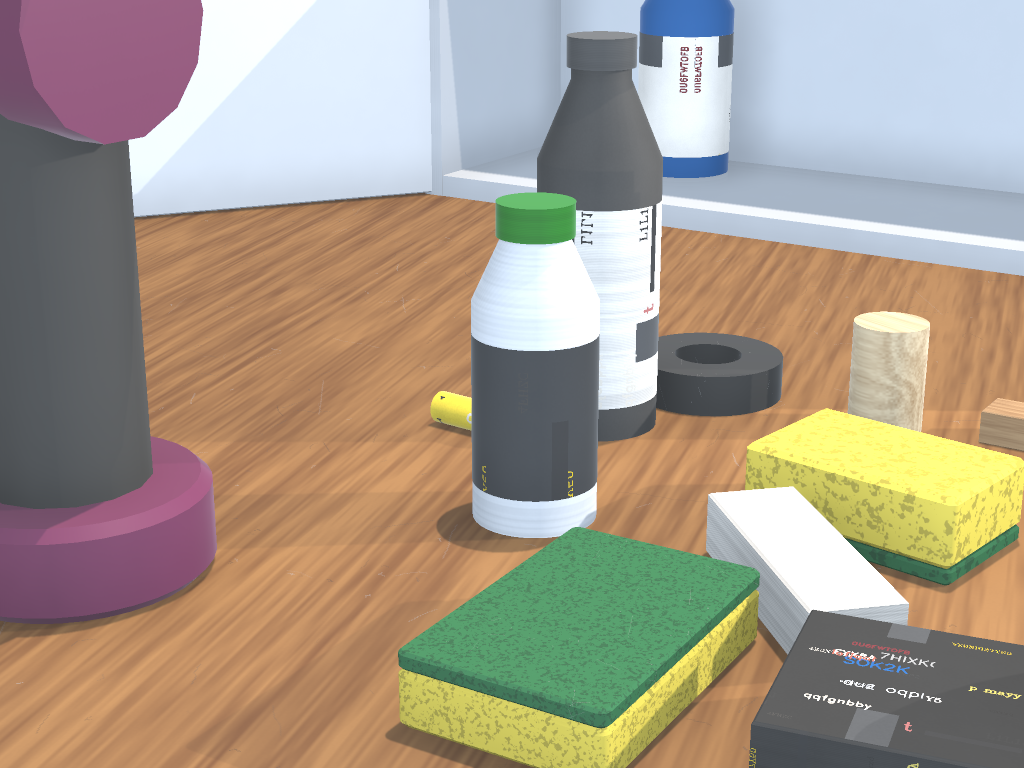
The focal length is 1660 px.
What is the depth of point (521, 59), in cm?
127.9
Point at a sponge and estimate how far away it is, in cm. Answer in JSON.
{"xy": [896, 491], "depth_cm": 59.4}
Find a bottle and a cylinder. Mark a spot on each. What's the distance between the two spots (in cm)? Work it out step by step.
Bottle: pixel (612, 218), depth: about 69.8 cm
Cylinder: pixel (889, 368), depth: about 72.2 cm
Gap in the image plane: about 13.8 cm
Depth gap = 72.2 - 69.8 = 2.4 cm
Distance = sqrt(gap in the image plane^2 + depth gap^2) = sqrt(13.8^2 + 2.4^2) = 14.0 cm
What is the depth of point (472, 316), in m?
0.622
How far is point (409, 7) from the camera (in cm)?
117.5
